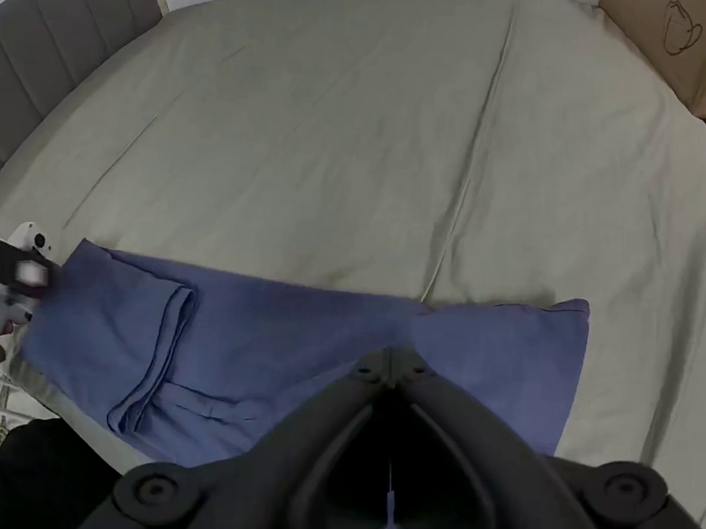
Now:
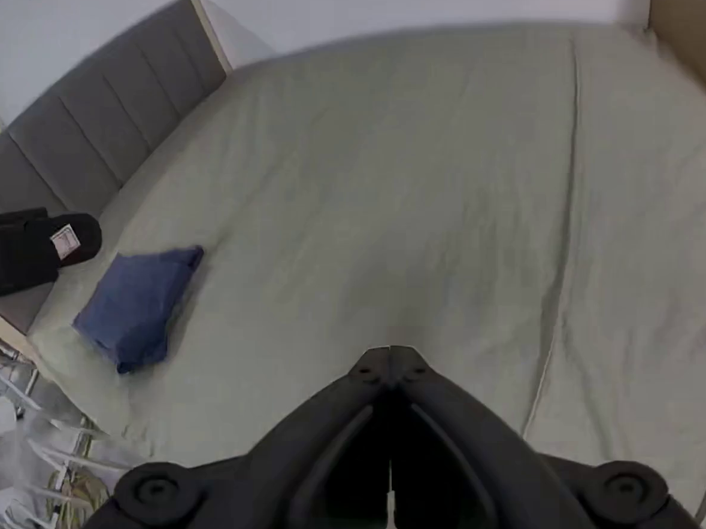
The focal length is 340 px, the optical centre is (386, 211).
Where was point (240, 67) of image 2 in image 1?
[177, 9]
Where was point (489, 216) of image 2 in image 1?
[385, 140]
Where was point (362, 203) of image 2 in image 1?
[256, 126]
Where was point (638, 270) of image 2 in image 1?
[549, 207]
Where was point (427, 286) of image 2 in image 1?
[304, 204]
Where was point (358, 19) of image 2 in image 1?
out of view
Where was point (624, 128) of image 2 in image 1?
[550, 78]
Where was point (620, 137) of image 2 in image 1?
[544, 85]
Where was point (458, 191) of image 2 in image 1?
[358, 116]
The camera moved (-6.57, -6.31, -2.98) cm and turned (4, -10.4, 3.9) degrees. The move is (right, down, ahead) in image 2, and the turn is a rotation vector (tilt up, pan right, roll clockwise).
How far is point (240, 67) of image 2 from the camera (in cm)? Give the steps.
In image 1: (177, 9)
Lens distortion: too large to triangulate
Depth by eye ≈ 119.0 cm
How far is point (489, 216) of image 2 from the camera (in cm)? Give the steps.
In image 1: (385, 140)
Lens distortion: small
With the camera's turn undone = (385, 140) rotated by (-4, 10.4, -3.9) degrees = (443, 162)
Parallax in y = 162 - 216 = -54 px
Pixels from centre = 162 - 211 = -49 px
Depth = (focal length * move down - pixels from centre * move ahead) / parallax = (340 * (-6.31) - (-49) * (-2.98)) / (-54) = (-2145.4 - 146.02) / (-54) = -2291.42 / (-54) = 42.4 cm
